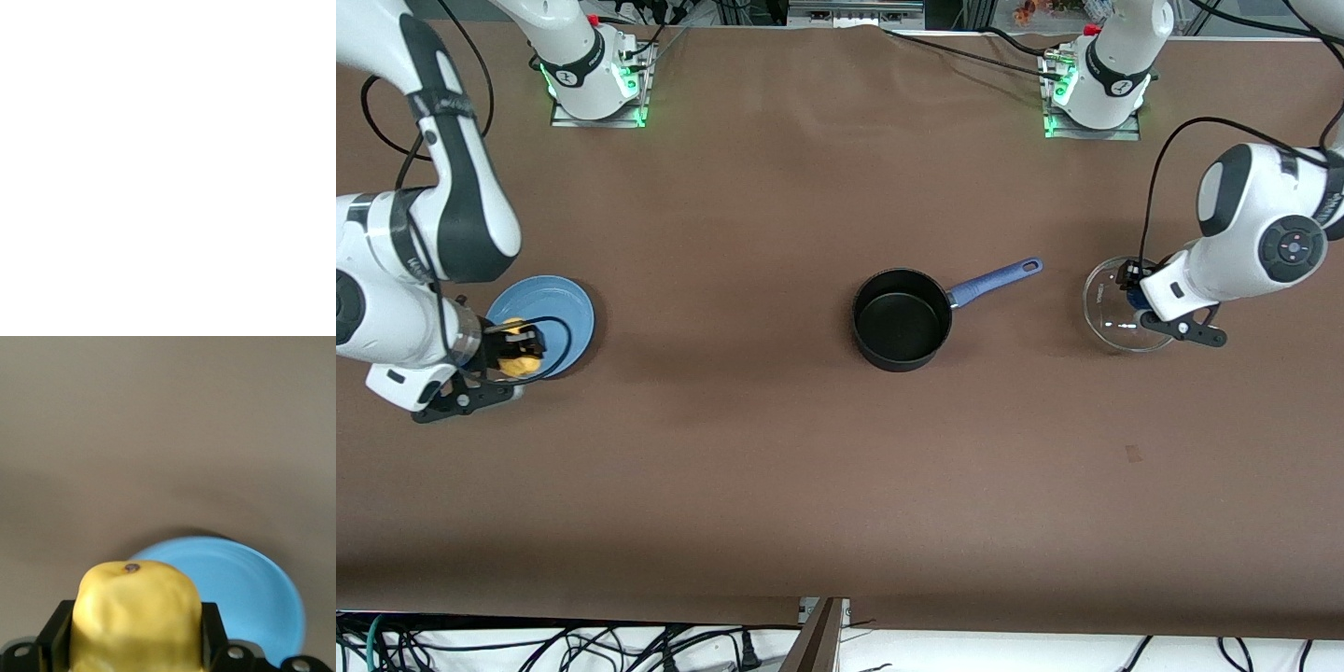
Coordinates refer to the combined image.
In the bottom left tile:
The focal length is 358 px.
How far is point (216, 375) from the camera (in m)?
0.30
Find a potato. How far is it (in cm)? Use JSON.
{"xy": [134, 627], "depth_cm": 12.5}
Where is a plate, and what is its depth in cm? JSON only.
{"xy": [258, 590], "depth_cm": 34.4}
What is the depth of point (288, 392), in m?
0.30
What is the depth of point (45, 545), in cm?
34.0
